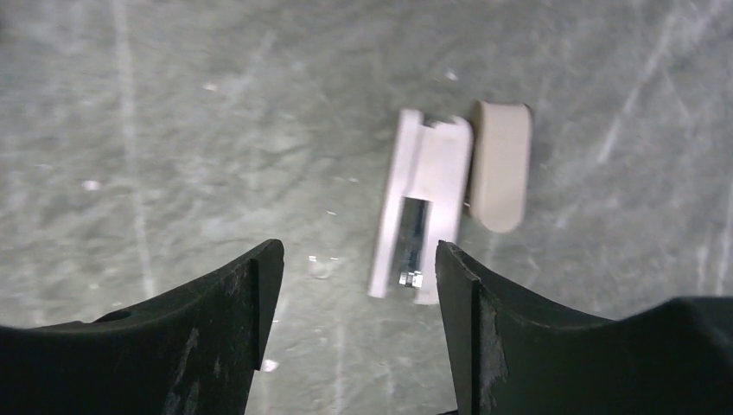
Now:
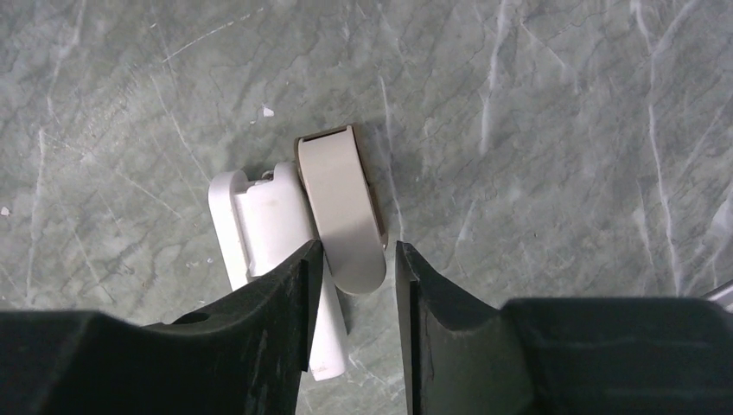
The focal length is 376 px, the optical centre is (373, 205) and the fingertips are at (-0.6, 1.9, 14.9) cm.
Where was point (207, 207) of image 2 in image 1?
[371, 134]
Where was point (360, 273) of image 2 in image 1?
[502, 216]
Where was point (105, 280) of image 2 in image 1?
[261, 169]
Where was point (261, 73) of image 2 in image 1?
[459, 45]
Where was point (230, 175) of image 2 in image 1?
[416, 111]
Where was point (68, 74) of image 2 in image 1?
out of view
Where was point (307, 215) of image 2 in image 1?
[468, 159]
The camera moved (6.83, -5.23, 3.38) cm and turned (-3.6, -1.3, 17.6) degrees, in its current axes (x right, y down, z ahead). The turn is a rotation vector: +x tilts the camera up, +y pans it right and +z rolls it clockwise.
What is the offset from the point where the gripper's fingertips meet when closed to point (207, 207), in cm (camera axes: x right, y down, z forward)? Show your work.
Same point in image 1: (371, 134)
Lens distortion: small
Corrected for the turn = (371, 134) rotated by (3.6, 1.3, -17.6) degrees = (354, 112)
Shift in x = 354 - 207 = 147 px
Pixels from centre = 354 - 373 = -19 px
Depth = (focal length · move right - pixels from centre · move ahead) / shift = (376 · 6.83 - (-19) · 3.38) / 147 = (2568.08 - (-64.22)) / 147 = 2632.3 / 147 = 17.9 cm
Right of the camera = (x - centre x) · depth / focal length = (207 - 373) · 17.9 / 376 = -7.9 cm
Down from the camera = (y - centre y) · depth / focal length = (207 - 205) · 17.9 / 376 = 0.1 cm
From the fingertips = (right, down, depth) - fingertips = (-7.9, 0.1, 17.9) - (-0.6, 1.9, 14.9) = (-7.3, -1.8, 3.0) cm
Between the fingers? no
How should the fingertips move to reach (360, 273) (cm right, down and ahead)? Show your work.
Same point in image 1: (502, 216)
Lens distortion: small
Corrected for the turn = (502, 216) rotated by (3.6, 1.3, -17.6) degrees = (506, 151)
Shift in x = 506 - 360 = 146 px
Pixels from centre = 506 - 373 = 133 px
Depth = (focal length · move right - pixels from centre · move ahead) / shift = (376 · 6.83 - 133 · 3.38) / 146 = (2568.08 - 449.54) / 146 = 2118.54 / 146 = 14.5 cm
Right of the camera = (x - centre x) · depth / focal length = (360 - 373) · 14.5 / 376 = -0.5 cm
Down from the camera = (y - centre y) · depth / focal length = (273 - 205) · 14.5 / 376 = 2.6 cm
From the fingertips = (right, down, depth) - fingertips = (-0.5, 2.6, 14.5) - (-0.6, 1.9, 14.9) = (0.1, 0.7, -0.4) cm
Between the fingers? yes
